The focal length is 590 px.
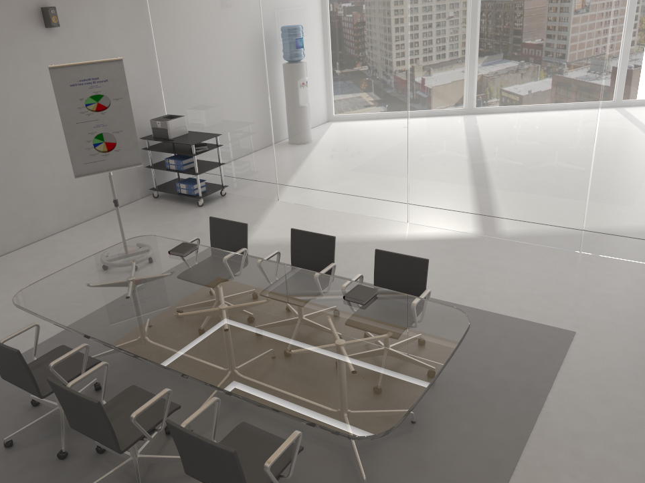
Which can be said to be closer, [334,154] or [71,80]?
[71,80]

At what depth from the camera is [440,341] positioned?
339 cm

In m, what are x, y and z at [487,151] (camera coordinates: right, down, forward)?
(1.68, -0.92, 6.08)

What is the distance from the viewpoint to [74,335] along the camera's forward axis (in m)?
5.05

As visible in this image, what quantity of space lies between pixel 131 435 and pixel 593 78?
4.75 metres

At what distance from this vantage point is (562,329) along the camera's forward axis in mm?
4713

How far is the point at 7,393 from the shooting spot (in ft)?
14.3

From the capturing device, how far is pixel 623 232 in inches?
223

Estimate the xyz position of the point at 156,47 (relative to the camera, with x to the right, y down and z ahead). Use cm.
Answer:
(-224, -262, 802)

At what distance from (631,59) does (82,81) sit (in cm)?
488

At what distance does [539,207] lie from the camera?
6006 mm

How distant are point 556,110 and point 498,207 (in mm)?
1143

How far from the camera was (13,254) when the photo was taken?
6.76m

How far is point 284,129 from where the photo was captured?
7.37m

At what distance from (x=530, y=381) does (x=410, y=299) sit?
3.64ft

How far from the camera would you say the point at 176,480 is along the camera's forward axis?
11.4 feet

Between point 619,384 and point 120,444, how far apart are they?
10.6ft

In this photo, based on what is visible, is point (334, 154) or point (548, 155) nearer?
point (548, 155)

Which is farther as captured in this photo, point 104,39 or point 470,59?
point 104,39

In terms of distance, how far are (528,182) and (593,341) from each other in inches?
77.4

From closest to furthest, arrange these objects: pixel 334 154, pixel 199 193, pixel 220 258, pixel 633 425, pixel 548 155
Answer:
pixel 633 425 < pixel 220 258 < pixel 548 155 < pixel 334 154 < pixel 199 193

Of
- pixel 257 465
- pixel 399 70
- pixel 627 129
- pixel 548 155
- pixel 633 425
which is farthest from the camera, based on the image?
pixel 399 70

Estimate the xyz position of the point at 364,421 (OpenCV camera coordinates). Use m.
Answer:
(0.20, 0.86, 2.81)
